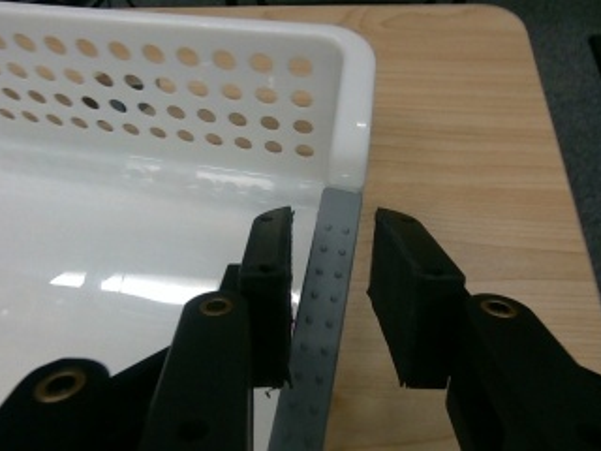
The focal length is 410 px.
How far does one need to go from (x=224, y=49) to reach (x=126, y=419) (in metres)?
0.141

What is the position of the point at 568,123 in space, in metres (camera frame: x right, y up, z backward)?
(0.646, 0.247, -0.991)

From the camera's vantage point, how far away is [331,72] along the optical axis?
155 mm

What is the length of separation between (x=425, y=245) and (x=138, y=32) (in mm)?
144

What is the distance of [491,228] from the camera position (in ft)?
0.628

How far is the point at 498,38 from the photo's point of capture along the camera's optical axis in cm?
25.4

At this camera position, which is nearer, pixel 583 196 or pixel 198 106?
pixel 198 106

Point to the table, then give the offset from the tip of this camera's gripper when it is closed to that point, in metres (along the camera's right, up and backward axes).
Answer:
(457, 113), offset (0.080, 0.068, -0.114)

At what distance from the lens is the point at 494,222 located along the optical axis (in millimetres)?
193

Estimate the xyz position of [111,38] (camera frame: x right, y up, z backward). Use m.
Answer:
(-0.078, 0.077, -0.165)

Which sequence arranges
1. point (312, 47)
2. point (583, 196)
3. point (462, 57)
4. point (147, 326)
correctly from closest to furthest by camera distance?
point (312, 47)
point (147, 326)
point (462, 57)
point (583, 196)

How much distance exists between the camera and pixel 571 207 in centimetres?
19.4

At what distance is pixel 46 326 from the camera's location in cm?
17.6

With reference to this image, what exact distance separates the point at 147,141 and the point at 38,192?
0.066 metres

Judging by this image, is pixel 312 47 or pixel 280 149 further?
pixel 280 149

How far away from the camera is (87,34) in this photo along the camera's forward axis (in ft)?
0.543

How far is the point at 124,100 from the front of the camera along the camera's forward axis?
0.616ft

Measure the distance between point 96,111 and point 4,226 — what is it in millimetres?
76
